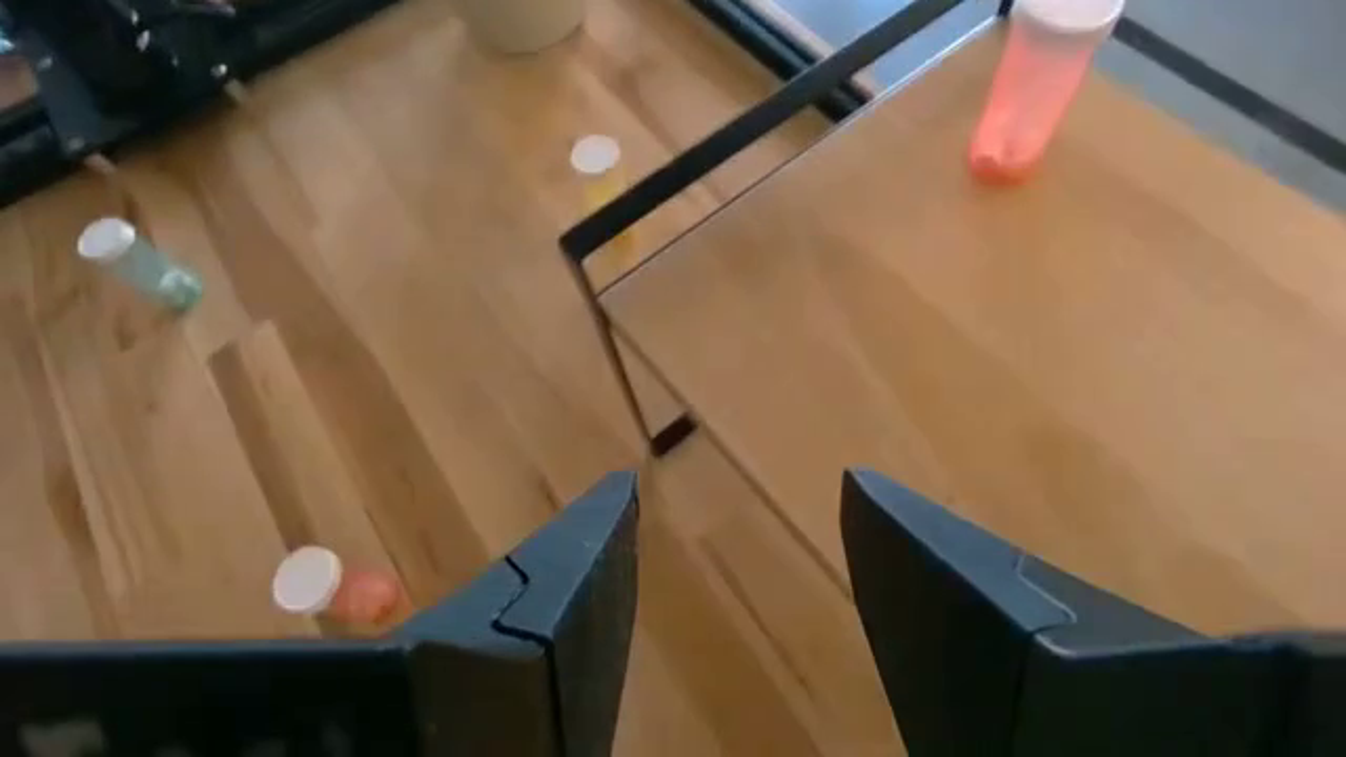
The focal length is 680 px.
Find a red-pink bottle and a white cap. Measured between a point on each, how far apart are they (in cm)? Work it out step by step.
Red-pink bottle: at (1039, 72), depth ~ 19.1 cm
White cap: at (306, 581), depth ~ 28.3 cm
Gap in the image plane ~ 31.1 cm
Depth gap = 28.3 - 19.1 = 9.2 cm
Distance = sqrt(gap in the image plane**2 + depth gap**2) = sqrt(31.1**2 + 9.2**2) = 32.4 cm
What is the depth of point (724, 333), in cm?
21.7
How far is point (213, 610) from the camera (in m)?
0.343
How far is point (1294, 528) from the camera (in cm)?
18.1
